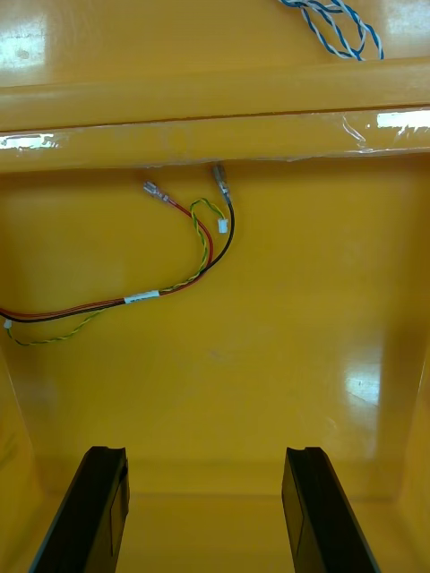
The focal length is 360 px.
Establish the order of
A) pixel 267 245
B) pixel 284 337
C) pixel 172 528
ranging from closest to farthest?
pixel 267 245 < pixel 284 337 < pixel 172 528

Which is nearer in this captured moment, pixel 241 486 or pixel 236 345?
pixel 236 345

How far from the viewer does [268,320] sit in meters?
0.235

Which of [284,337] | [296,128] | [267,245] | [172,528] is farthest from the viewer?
[172,528]

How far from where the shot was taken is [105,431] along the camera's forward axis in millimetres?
279

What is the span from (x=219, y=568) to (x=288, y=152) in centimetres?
28.6

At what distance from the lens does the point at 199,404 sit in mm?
263

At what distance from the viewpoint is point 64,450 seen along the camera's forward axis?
0.289 meters

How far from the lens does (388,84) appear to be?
126mm

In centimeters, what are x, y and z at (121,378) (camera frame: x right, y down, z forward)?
(-6.3, 6.7, 25.9)

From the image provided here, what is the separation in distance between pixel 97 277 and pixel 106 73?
117 millimetres

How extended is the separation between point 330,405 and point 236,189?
0.553 ft

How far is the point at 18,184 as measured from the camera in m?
0.211

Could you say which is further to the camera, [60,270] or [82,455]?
[82,455]

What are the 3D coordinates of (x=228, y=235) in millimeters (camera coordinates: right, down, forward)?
(13, -31, 215)

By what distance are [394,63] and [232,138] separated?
63 mm

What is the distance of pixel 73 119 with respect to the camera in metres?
0.137

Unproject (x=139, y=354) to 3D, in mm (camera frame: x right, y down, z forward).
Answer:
(-48, 48, 250)

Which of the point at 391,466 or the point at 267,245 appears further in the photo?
the point at 391,466

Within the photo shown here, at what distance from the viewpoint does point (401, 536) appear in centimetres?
26.6

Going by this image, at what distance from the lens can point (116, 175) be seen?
20.6 cm

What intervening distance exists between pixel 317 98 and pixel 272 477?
0.275 metres

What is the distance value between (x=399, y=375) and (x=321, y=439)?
76 mm
